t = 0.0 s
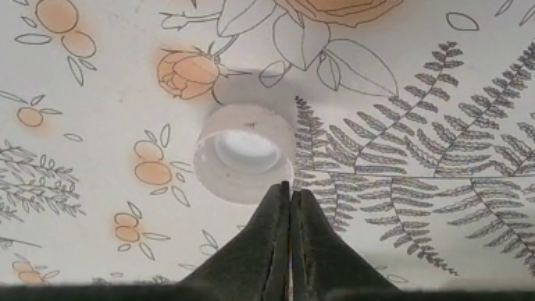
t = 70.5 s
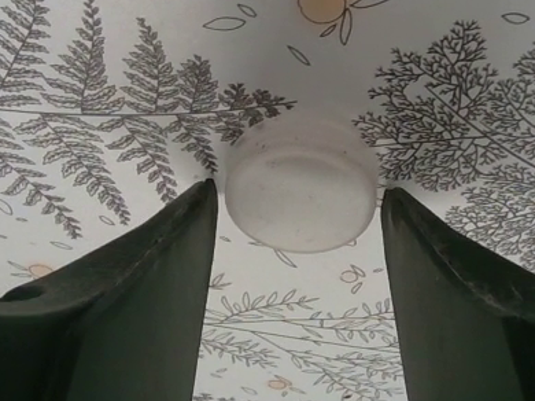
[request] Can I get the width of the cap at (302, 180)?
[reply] 4.2 centimetres wide.
